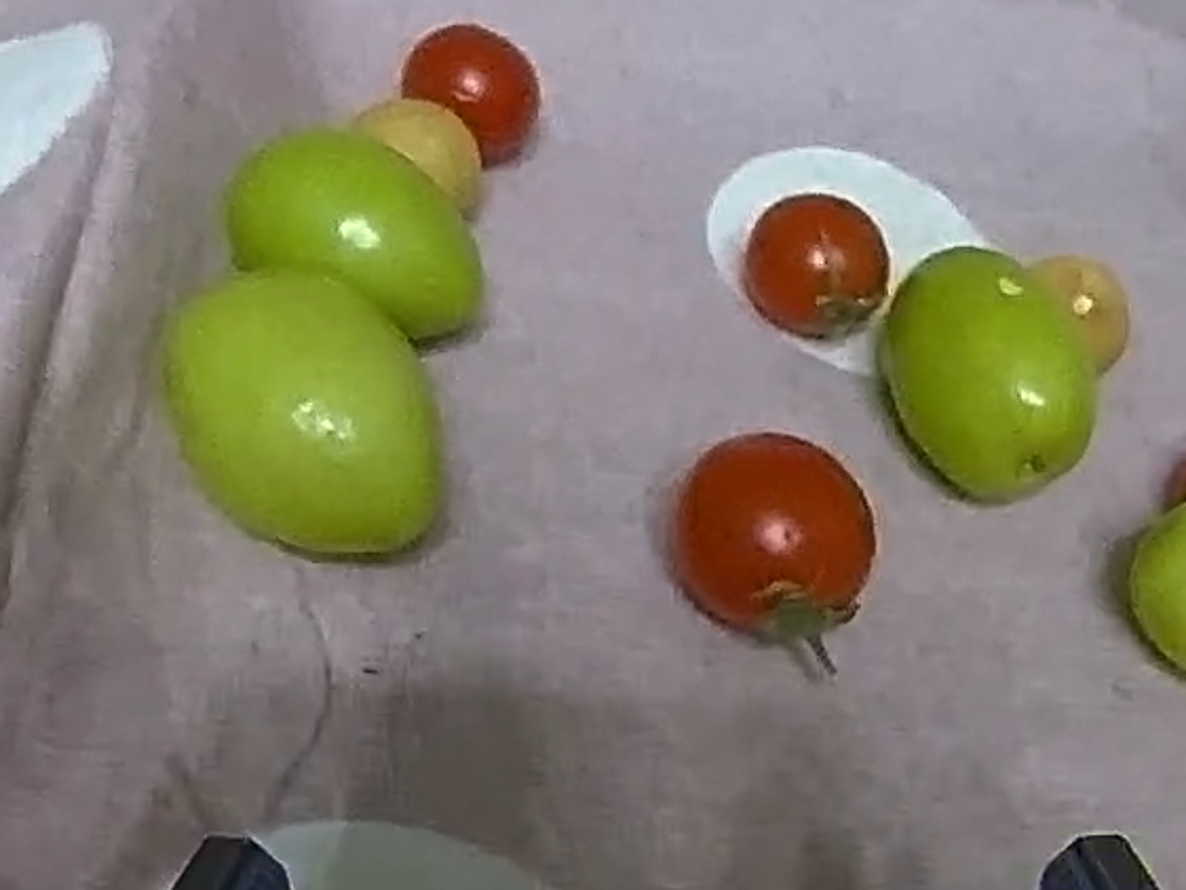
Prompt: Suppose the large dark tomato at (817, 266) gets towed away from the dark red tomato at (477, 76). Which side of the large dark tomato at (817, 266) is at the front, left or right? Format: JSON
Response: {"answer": "right"}

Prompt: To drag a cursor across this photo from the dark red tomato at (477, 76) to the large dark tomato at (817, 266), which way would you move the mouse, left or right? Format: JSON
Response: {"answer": "right"}

